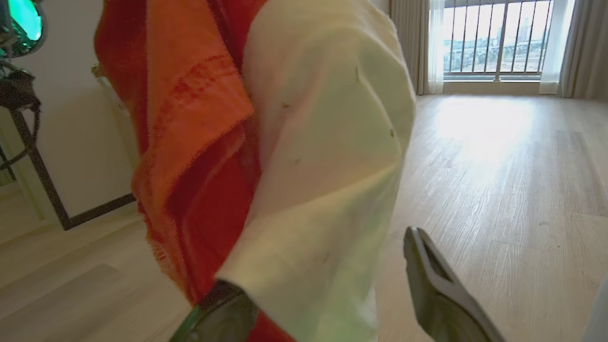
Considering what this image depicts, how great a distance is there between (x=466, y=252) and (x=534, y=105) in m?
2.233

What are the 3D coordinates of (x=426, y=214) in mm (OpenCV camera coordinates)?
(437, 157, 1146)

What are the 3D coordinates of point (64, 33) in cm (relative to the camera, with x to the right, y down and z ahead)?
(-87.8, -50.4, 129.3)

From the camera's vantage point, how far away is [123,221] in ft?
4.520

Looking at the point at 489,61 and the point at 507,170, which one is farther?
the point at 489,61

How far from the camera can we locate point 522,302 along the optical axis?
2.367 feet

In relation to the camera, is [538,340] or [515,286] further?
[515,286]

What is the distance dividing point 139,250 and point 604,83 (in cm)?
345.9

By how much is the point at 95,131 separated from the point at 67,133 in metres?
0.103

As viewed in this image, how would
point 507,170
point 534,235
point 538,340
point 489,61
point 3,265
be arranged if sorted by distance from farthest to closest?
point 489,61 → point 507,170 → point 3,265 → point 534,235 → point 538,340

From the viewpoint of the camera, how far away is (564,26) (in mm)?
2606

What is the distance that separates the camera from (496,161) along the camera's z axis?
1533 mm

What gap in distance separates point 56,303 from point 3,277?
0.317 m

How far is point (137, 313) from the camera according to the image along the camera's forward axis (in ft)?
2.839

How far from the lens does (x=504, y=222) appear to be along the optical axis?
1.047m

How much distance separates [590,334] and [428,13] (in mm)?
3177

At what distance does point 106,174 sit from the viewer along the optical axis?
4.988ft

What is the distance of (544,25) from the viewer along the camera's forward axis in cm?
272.7

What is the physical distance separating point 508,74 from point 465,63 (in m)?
0.413

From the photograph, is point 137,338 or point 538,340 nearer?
point 538,340

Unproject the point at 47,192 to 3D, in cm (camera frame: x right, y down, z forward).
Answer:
(-100.0, 8.4, 136.5)

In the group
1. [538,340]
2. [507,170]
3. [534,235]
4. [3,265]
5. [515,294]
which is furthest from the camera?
[507,170]

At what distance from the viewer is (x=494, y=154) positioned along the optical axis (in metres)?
1.620
